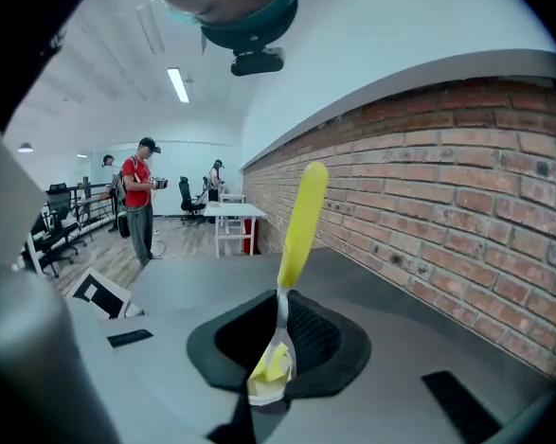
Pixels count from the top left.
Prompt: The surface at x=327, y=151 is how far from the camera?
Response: It's about 73.5 centimeters away.

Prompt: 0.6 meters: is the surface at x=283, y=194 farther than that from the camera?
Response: yes

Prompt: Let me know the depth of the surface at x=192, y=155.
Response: Depth: 336.8 centimeters.

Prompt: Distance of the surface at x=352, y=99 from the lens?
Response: 41.8 centimeters, roughly.

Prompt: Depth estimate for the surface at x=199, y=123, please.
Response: Depth: 316.4 centimeters.

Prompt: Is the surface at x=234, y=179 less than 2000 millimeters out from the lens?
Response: no

